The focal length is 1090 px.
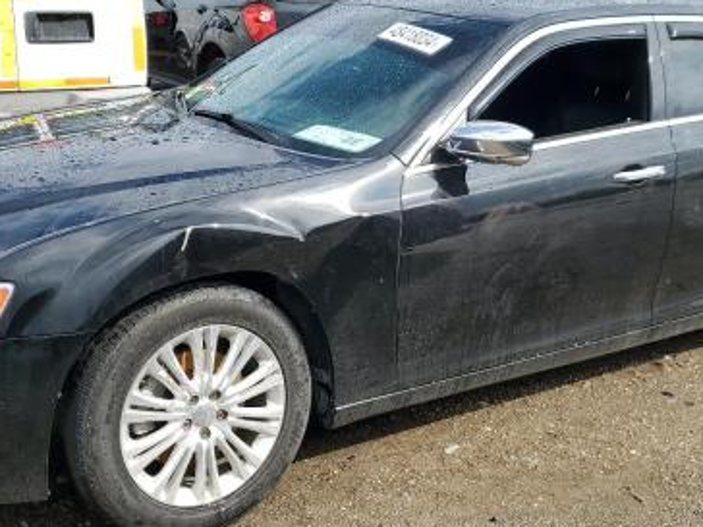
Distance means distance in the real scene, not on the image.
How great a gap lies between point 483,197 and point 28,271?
1506 millimetres

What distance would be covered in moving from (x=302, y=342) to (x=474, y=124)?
35.9 inches

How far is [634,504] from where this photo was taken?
11.9ft

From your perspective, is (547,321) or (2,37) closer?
(547,321)

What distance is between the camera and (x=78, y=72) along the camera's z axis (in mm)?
7332

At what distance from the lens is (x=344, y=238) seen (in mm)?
3416

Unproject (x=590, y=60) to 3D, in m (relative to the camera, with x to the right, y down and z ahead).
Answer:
(0.92, -0.78, 4.19)

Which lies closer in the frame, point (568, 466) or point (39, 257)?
point (39, 257)

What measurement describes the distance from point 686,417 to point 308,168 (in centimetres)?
191

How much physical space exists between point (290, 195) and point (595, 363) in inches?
80.7

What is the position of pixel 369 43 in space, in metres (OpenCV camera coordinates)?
(0.07, -0.86, 4.23)

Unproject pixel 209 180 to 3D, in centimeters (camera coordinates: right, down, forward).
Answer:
(-44, -26, 338)

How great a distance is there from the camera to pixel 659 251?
4204 mm

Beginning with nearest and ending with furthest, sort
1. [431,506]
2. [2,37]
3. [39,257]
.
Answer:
[39,257] → [431,506] → [2,37]

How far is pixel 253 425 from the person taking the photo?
3361mm

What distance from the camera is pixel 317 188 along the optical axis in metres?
3.42

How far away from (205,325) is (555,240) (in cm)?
135

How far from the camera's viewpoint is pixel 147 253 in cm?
307

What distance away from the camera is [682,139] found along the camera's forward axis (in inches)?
166

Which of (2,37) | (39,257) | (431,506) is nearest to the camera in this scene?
(39,257)

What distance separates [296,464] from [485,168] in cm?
122

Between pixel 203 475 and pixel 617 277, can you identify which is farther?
pixel 617 277

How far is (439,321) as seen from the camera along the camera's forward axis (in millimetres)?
3674
